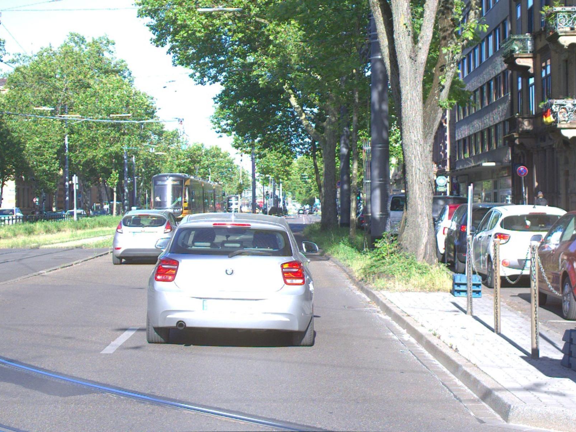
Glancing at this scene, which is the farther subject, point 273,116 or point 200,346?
point 273,116

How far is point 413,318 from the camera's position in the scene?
15.6m

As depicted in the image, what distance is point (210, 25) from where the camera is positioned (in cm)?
4861

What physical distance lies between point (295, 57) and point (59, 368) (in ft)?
123

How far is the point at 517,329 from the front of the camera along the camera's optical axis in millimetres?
14297

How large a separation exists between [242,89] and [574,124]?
98.2ft

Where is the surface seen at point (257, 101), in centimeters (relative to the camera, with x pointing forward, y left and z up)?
(7717, 189, 714)

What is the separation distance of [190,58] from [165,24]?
486 cm

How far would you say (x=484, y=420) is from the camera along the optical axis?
839 cm

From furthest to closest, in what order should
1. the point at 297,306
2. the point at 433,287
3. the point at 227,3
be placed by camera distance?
the point at 227,3 → the point at 433,287 → the point at 297,306

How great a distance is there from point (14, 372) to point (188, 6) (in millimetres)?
39863

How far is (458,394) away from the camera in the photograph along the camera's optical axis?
31.5 feet

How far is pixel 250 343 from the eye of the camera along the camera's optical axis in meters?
12.7

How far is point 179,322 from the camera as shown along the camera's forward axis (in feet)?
39.8

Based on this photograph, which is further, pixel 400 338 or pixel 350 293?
pixel 350 293

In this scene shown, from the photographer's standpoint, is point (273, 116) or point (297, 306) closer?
point (297, 306)

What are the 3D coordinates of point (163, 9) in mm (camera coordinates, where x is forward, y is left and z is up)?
(49988, 5029, 8326)

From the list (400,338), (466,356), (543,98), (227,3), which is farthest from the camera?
(543,98)

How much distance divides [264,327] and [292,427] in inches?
151

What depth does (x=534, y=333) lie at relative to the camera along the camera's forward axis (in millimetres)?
13816

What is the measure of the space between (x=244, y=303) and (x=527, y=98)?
182 feet

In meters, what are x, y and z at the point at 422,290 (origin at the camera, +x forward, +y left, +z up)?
(20.19, -2.20, -1.21)

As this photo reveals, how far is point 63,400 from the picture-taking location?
9.14 m
